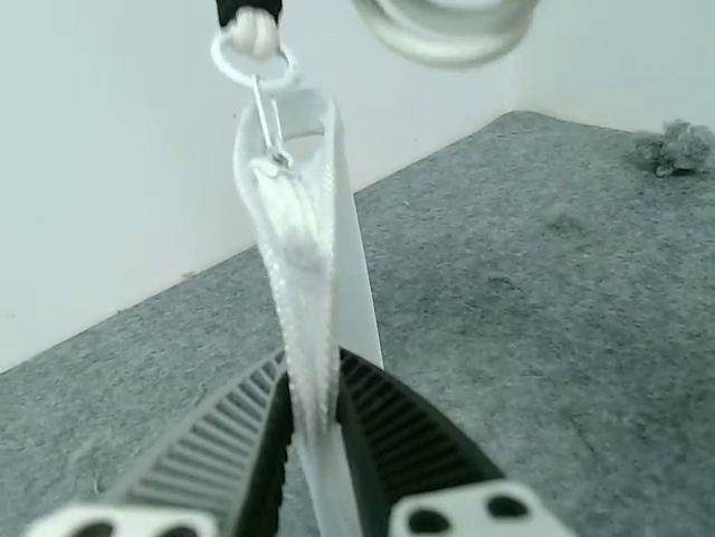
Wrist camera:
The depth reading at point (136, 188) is 432 millimetres.
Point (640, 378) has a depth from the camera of 273 millimetres.
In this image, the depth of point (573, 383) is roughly 277 millimetres.
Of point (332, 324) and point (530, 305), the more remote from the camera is point (530, 305).
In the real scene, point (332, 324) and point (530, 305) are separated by 229 millimetres, point to point.
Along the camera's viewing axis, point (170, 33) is 393 millimetres out.
